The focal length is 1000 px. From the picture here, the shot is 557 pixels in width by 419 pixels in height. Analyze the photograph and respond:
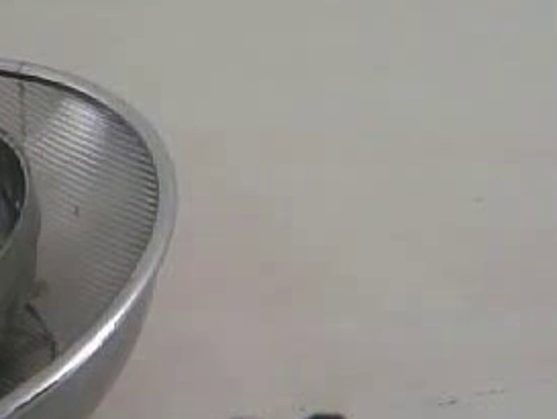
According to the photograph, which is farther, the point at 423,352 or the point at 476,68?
the point at 476,68

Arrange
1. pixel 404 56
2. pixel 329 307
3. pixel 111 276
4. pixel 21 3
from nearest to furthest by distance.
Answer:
pixel 111 276
pixel 329 307
pixel 404 56
pixel 21 3

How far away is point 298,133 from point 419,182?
0.070m

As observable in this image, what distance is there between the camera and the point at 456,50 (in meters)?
0.541

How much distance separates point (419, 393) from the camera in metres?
0.343

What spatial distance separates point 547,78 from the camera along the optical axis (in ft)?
1.670

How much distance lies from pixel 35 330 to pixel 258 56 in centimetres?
24.0

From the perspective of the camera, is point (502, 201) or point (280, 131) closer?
point (502, 201)

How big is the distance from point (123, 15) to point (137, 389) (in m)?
0.308

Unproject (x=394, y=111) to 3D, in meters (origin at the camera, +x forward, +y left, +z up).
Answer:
(0.493, -0.057, 0.048)

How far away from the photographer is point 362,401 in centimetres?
34.2

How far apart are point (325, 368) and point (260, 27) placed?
0.898 feet

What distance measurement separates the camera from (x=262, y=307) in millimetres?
383

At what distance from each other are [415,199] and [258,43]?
6.66 inches

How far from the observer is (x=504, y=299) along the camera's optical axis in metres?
0.379

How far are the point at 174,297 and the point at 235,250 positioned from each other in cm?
3.6

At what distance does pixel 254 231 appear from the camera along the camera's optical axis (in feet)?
1.383

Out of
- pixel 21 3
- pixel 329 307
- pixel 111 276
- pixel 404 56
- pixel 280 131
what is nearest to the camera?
pixel 111 276

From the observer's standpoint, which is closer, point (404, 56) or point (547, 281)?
point (547, 281)

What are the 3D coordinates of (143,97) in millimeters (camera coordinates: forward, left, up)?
(518, 69, 58)

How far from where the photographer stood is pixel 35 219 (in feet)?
1.092

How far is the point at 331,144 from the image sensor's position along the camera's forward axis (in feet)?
1.550

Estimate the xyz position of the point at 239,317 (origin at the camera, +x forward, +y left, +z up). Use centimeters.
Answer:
(38.0, 1.5, -4.1)
